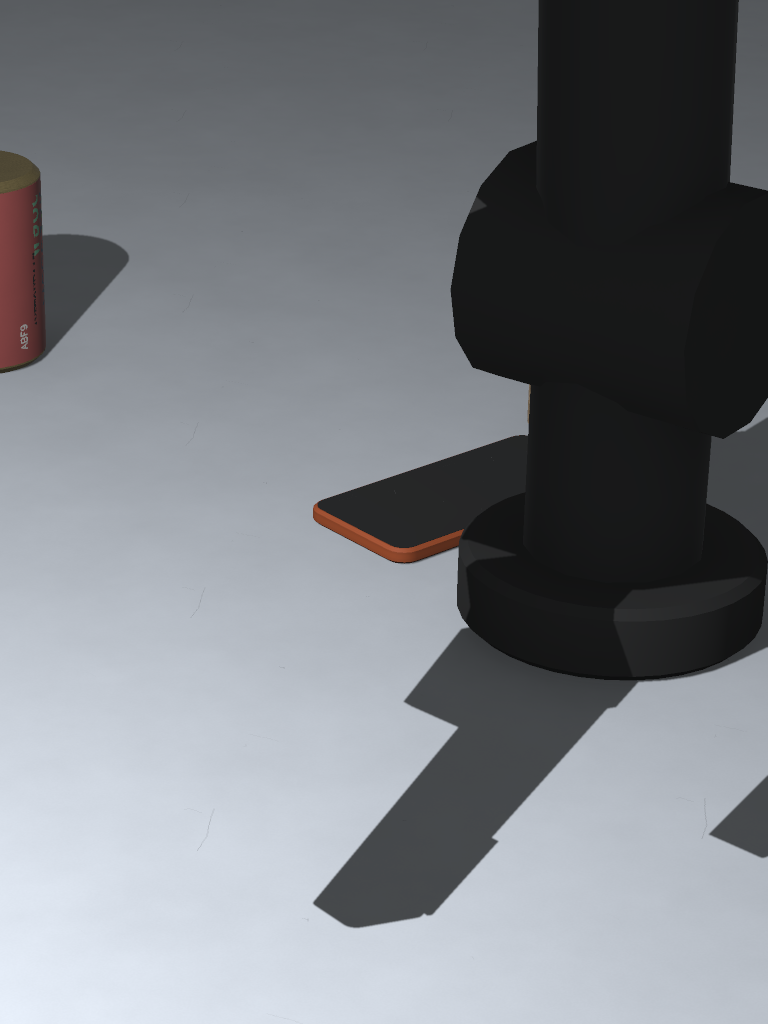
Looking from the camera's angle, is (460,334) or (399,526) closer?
(460,334)

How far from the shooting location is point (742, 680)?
1.155 metres

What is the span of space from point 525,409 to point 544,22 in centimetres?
37.9

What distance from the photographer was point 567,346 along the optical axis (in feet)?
3.651

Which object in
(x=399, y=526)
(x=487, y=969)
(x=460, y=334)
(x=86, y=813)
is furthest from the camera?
(x=399, y=526)

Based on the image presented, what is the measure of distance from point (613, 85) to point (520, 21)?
45.86 inches

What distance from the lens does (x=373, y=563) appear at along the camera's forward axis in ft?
4.112

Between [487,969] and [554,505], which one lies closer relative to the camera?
[487,969]

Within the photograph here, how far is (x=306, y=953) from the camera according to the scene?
0.957 metres

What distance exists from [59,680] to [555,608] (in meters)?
0.217

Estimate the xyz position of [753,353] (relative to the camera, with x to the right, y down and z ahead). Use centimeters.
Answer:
(15.9, -6.8, 113.0)

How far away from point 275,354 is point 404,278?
0.499 ft

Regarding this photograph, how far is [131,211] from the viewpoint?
5.660 ft

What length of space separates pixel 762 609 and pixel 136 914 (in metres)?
0.354

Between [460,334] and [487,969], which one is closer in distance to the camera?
[487,969]

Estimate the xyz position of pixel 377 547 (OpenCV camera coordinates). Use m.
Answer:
(-0.003, 0.017, 1.258)

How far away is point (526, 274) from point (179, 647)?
0.228 meters

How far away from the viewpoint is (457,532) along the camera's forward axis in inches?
49.94

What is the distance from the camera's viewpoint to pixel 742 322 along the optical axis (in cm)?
111.3

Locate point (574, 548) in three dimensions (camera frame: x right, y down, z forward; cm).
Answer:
(8.4, 1.6, 116.0)

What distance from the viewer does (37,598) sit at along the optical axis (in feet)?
3.976

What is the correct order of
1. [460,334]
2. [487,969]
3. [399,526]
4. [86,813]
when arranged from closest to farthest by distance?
[487,969] < [86,813] < [460,334] < [399,526]

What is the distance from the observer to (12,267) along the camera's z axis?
143.7 centimetres
